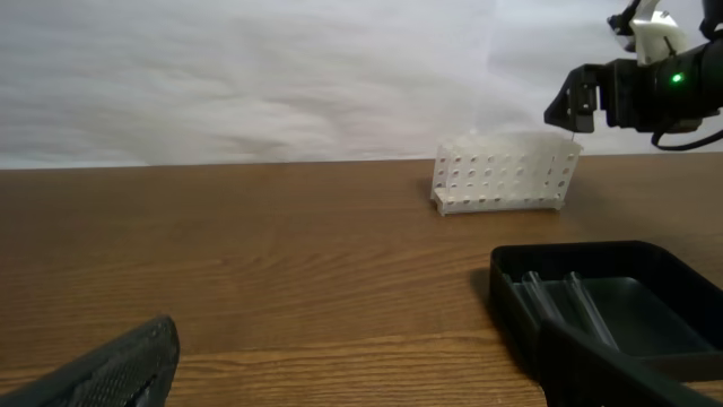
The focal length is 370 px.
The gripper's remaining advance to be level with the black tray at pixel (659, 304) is 21.8cm.
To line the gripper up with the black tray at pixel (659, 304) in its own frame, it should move 28.2cm right and 16.9cm down.
